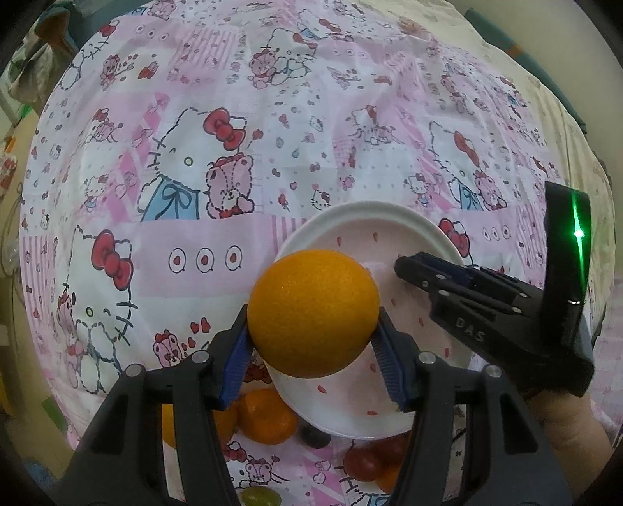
Width across the orange seen at (312, 311), please. Write numbers in words. five centimetres
How far back from the lens is the orange seen at (312, 311)? Write numbers in words. nine centimetres
